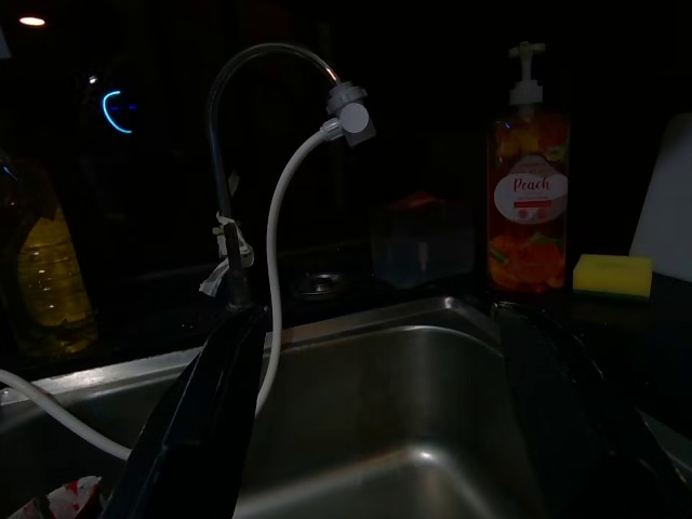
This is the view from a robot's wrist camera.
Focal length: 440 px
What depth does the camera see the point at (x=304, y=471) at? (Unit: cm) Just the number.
50.1
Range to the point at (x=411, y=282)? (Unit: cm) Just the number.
55.5
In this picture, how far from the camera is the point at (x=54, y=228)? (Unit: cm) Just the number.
44.4
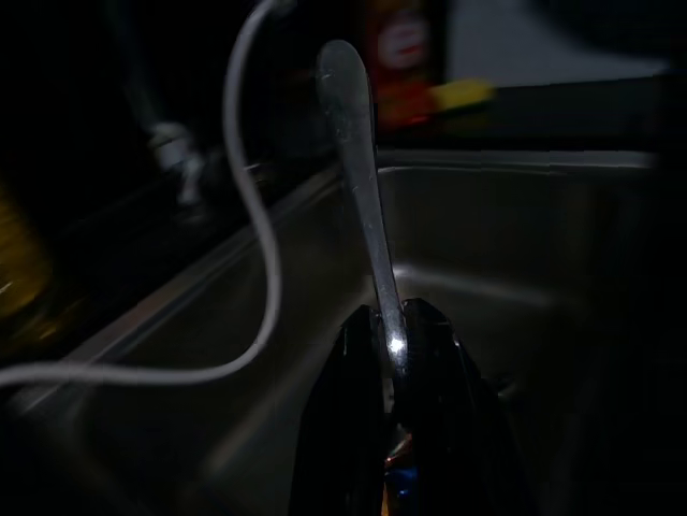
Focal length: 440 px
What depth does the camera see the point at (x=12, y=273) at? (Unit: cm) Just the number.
35.5
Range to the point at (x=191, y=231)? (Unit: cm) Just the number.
48.5
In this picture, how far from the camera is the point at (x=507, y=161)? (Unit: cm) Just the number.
53.7
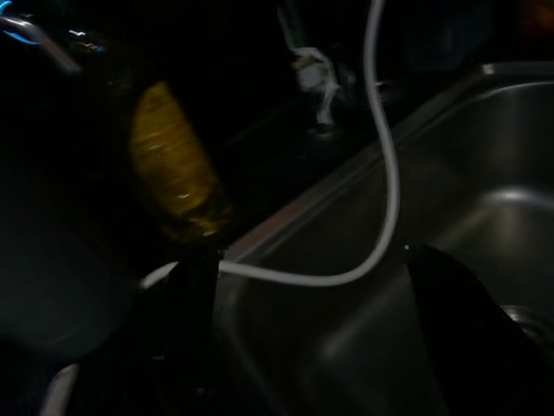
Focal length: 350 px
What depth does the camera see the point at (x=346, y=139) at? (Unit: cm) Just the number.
43.5
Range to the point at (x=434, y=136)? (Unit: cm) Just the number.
45.8
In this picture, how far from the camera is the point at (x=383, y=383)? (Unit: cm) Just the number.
40.2
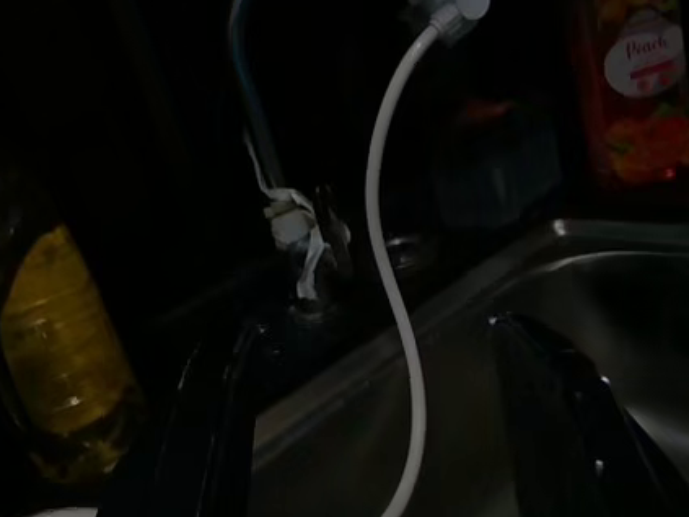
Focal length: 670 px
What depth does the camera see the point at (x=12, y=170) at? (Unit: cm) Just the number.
37.3
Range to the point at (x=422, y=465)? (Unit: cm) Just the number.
51.8
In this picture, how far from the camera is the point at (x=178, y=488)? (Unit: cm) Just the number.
6.7
